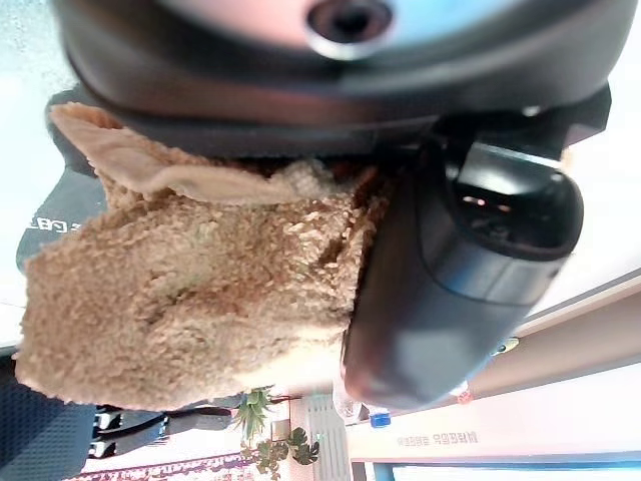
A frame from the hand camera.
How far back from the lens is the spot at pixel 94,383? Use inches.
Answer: 3.3
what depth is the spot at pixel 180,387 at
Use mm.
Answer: 84
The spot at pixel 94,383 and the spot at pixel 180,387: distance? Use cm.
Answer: 2.5
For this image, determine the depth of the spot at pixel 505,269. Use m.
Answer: 0.053
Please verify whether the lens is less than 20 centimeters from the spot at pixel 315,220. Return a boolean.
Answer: true
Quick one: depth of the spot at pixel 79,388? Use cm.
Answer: 8.6
